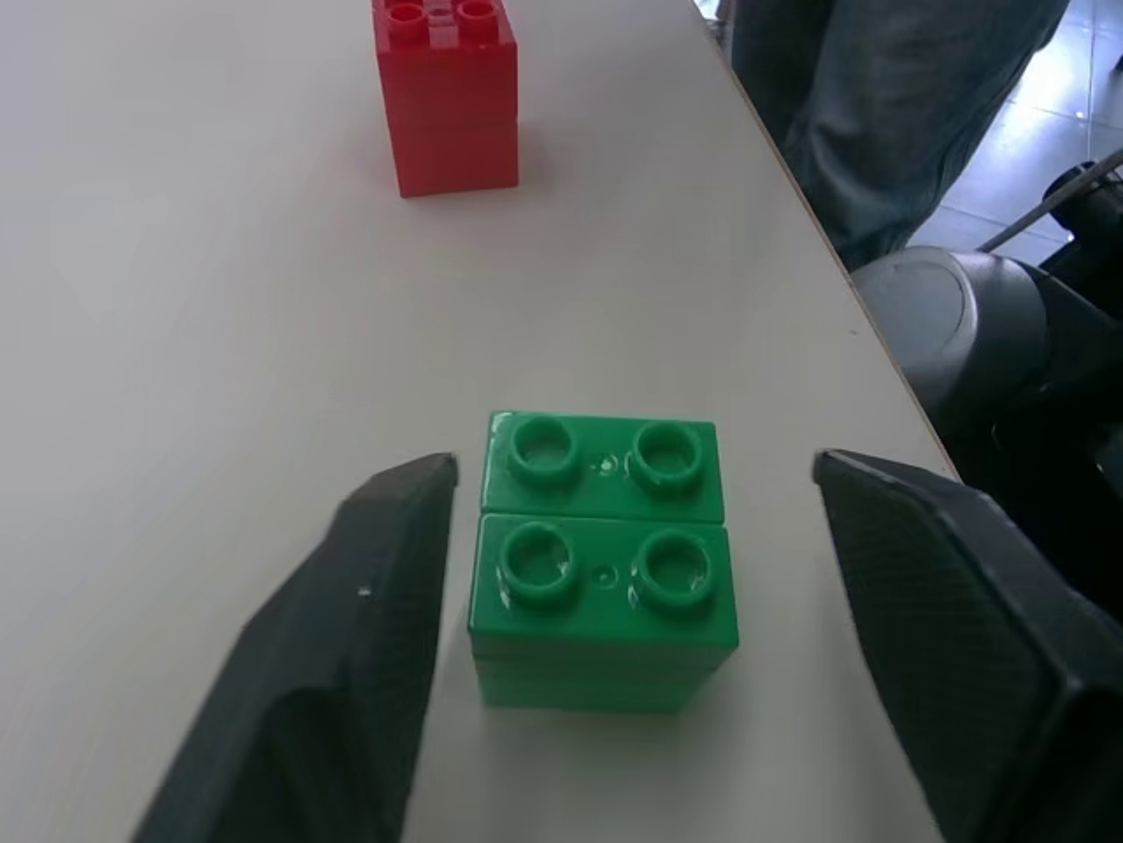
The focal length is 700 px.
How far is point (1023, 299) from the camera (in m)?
0.325
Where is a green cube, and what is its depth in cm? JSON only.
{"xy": [602, 610], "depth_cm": 8.9}
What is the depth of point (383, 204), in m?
0.191
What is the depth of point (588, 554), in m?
0.093
